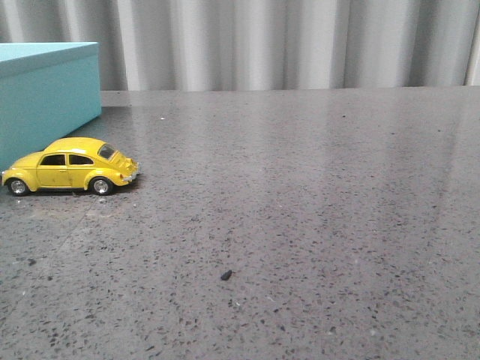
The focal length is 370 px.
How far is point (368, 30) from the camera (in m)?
0.73
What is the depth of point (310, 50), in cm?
71.5
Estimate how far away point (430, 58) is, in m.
0.74
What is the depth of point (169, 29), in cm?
76.5
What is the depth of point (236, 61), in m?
0.78
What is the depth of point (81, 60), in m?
0.48
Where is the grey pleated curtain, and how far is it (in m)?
(144, 44), 0.708 m
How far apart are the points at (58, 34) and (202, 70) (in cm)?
32.3
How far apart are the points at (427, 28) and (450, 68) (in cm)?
10.4
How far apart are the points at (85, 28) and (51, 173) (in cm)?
49.9
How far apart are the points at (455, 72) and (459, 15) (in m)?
0.10
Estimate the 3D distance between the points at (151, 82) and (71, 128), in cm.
30.3
